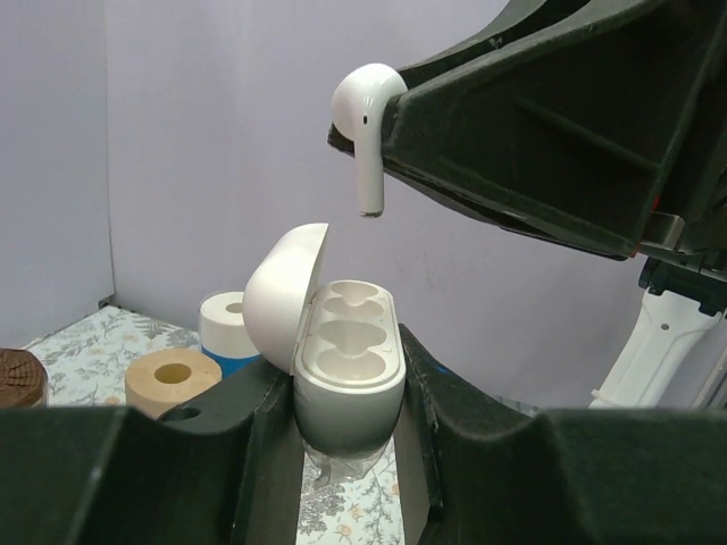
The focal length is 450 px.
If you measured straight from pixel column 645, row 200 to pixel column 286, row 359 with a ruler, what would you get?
10.3 centimetres
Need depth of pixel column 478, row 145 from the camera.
10.0 centimetres
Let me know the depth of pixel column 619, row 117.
11.7 centimetres
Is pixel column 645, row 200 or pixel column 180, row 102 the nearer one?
Pixel column 645, row 200
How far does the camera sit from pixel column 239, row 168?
72.4 centimetres
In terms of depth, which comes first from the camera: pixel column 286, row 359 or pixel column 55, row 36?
Pixel column 286, row 359
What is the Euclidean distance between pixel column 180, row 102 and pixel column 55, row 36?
18.1 centimetres
